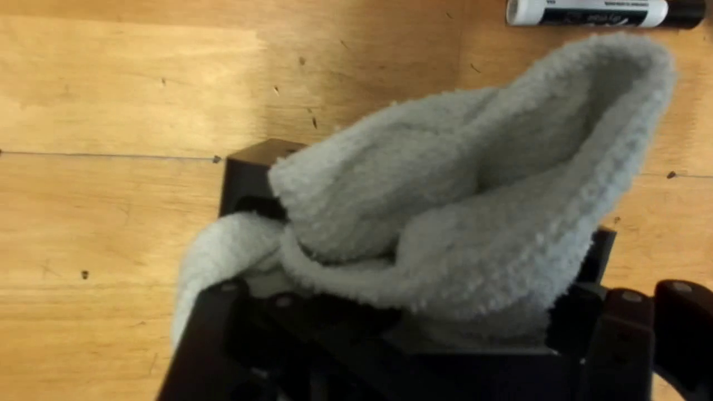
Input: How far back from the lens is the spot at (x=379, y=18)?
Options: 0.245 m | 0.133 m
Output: 0.245 m
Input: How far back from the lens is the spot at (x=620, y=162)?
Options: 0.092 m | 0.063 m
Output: 0.092 m
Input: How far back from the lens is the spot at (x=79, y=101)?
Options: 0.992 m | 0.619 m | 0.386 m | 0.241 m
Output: 0.241 m
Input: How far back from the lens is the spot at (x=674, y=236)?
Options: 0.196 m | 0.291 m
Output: 0.291 m
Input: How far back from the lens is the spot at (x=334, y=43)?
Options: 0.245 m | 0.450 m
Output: 0.245 m
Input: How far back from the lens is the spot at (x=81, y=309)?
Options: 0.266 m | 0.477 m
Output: 0.266 m
